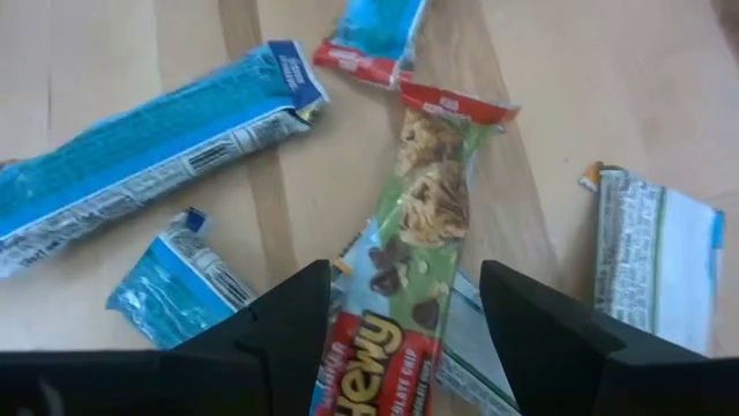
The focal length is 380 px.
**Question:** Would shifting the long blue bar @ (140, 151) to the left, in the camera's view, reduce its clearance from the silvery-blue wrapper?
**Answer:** no

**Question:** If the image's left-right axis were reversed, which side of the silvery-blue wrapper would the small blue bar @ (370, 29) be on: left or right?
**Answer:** right

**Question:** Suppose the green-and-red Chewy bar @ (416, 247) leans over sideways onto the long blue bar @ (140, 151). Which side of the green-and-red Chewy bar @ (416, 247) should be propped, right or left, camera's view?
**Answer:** left

